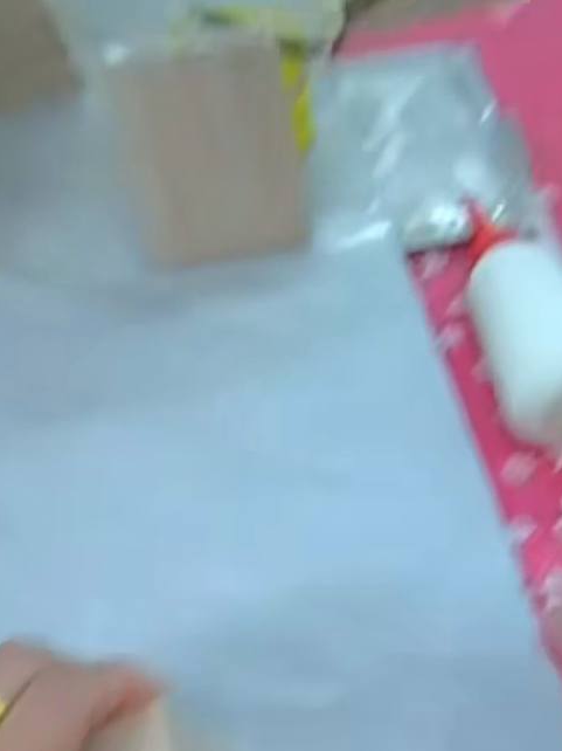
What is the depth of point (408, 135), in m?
0.55
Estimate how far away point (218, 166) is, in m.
0.49
